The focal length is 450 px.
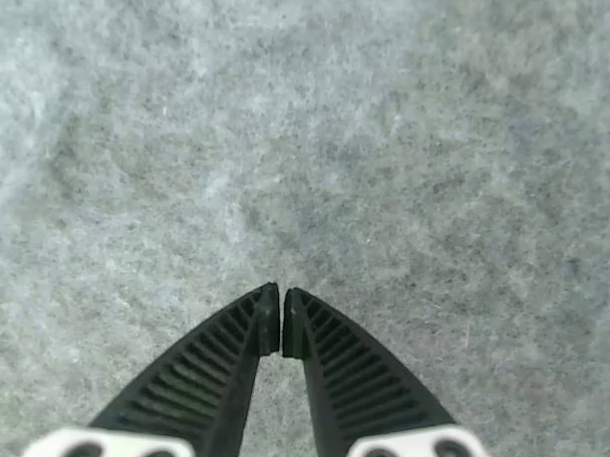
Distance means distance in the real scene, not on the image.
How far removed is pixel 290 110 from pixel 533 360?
104 mm

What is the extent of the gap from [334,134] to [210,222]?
0.043 m

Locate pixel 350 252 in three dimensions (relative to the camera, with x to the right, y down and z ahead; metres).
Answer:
(0.013, 0.007, 0.130)

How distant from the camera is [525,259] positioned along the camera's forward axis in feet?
0.426

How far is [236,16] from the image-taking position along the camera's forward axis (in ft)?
0.389

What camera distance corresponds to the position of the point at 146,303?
134 mm

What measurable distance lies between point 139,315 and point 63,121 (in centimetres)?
5.8

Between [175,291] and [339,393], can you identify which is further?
[175,291]

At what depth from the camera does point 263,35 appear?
119mm

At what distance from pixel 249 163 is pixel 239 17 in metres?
0.038

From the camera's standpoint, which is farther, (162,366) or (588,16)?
(588,16)

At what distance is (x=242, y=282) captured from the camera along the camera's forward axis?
0.132 m

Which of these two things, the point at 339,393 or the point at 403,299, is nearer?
the point at 339,393

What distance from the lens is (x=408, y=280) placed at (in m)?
0.132

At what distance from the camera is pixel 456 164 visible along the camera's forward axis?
12.5 cm

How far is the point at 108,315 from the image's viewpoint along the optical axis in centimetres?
13.4

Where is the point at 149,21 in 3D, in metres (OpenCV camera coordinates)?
(-0.041, -0.054, 0.119)

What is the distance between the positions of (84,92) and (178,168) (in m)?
0.031

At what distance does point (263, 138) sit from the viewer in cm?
12.4

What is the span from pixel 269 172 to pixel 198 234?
27mm

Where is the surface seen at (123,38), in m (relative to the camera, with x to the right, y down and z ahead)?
(-0.048, -0.050, 0.120)
